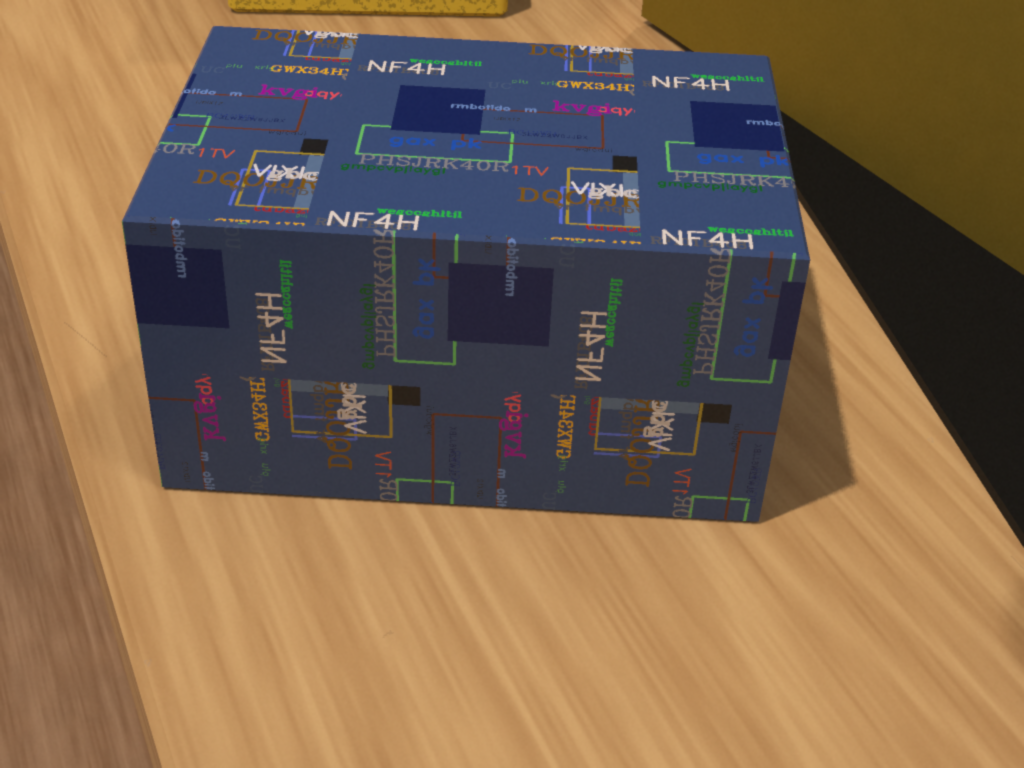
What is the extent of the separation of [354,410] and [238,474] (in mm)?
30

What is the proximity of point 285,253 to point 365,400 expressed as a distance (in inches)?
1.40

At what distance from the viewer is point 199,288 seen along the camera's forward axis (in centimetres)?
26.8

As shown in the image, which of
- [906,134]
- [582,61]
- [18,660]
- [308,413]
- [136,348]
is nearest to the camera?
[308,413]

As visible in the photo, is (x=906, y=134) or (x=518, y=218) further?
(x=906, y=134)

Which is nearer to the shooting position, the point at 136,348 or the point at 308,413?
the point at 308,413

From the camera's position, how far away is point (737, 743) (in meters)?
0.256

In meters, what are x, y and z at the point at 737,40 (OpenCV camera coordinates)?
(0.067, -0.102, 0.439)

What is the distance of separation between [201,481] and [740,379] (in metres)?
0.110

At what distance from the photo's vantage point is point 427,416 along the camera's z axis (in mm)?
285

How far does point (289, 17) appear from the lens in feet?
1.553

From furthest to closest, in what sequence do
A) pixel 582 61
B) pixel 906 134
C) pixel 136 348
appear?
pixel 906 134
pixel 136 348
pixel 582 61

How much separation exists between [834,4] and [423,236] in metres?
0.189

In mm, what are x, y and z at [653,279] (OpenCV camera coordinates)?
(25, -19, 263)

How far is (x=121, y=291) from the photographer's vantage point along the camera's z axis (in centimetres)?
35.3

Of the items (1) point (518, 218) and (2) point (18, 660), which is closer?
(1) point (518, 218)

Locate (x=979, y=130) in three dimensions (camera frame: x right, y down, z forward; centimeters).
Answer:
(11.6, -6.3, 36.7)

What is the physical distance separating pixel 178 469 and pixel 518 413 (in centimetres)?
7.0

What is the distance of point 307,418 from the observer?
0.287 meters

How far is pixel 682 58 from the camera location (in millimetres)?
316

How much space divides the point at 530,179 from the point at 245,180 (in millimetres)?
52

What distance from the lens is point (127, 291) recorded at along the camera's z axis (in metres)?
0.354

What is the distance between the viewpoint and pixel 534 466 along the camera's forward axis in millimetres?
292
